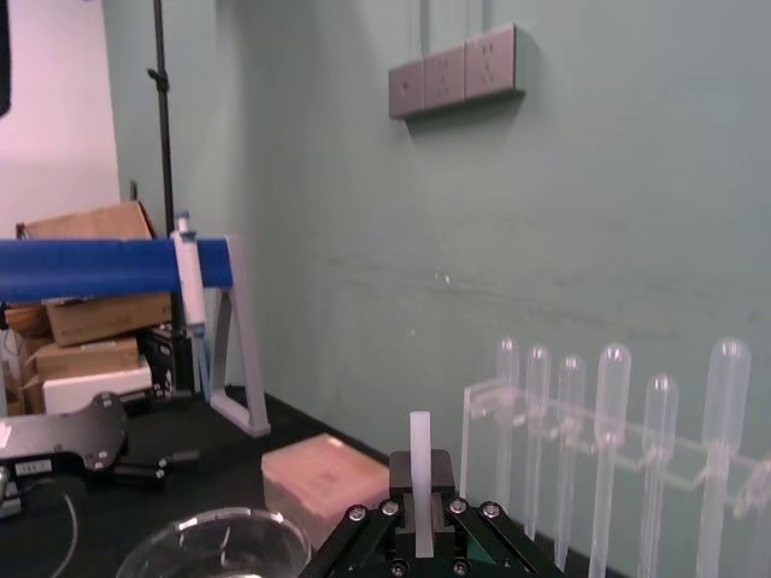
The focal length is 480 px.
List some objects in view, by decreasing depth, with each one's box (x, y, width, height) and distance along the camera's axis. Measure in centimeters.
- brown cardboard box: [16, 336, 37, 48], 167.4 cm
- brown cardboard box: [17, 202, 154, 145], 160.1 cm
- brown cardboard box: [28, 337, 111, 45], 150.4 cm
- brown cardboard box: [22, 376, 24, 38], 147.7 cm
- white box: [42, 358, 110, 56], 146.4 cm
- black metal pole: [148, 0, 34, 330], 99.2 cm
- grey power outlet: [389, 60, 35, 58], 82.0 cm
- grey power outlet: [424, 46, 41, 64], 75.7 cm
- grey power outlet: [465, 25, 60, 75], 68.8 cm
- clear acrylic rack: [460, 347, 311, 231], 30.2 cm
- clear plastic pipette: [495, 337, 24, 175], 29.5 cm
- clear glass bowl: [117, 508, 195, 70], 28.6 cm
- clear plastic pipette: [524, 346, 27, 193], 27.8 cm
- clear plastic pipette: [554, 356, 31, 215], 25.4 cm
- clear plastic pipette: [588, 344, 43, 234], 23.2 cm
- clear plastic pipette: [637, 374, 41, 204], 22.0 cm
- clear plastic pipette: [696, 338, 55, 240], 20.6 cm

